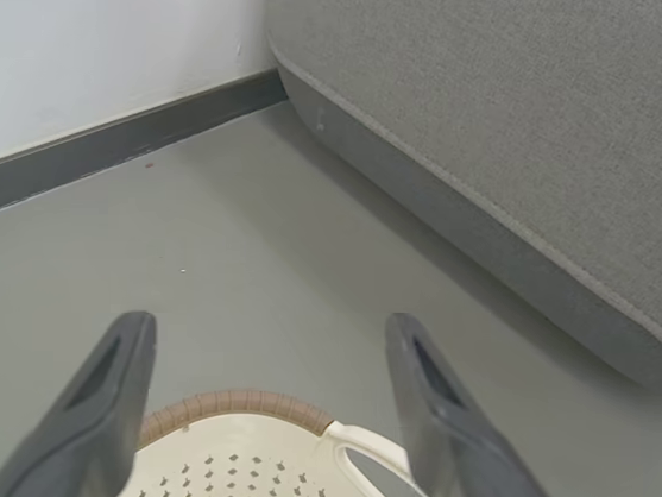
[request] I'd like the distance from the camera to point (195, 494).
1: 48.9 centimeters
2: 31.7 centimeters
[reply] 2: 31.7 centimeters
[request] Can you tell how far point (269, 225) is from the camera?
1: 95.4 centimeters
2: 59.4 centimeters
[reply] 2: 59.4 centimeters
[request] Distance from point (195, 494) to point (146, 25)?
1: 27.4 centimeters
2: 43.1 centimeters
3: 67.7 centimeters
[reply] 2: 43.1 centimeters
[request] What distance is there between point (226, 165) and point (449, 272)?
1: 26.6 centimeters
2: 14.4 centimeters
3: 7.8 centimeters
4: 49.0 centimeters
[reply] 1: 26.6 centimeters
[request] So how far away from us is point (390, 4) in this picture?
1: 19.3 centimeters
2: 30.3 centimeters
3: 47.7 centimeters
4: 12.2 centimeters
[reply] 3: 47.7 centimeters
[request] Which is nearer to us in this shot, point (226, 165) or point (550, 80)?
1: point (550, 80)
2: point (226, 165)
[reply] 1: point (550, 80)
[request] Could you check if point (449, 272) is closer to the camera than 90 centimeters?
1: Yes
2: No
[reply] 1: Yes
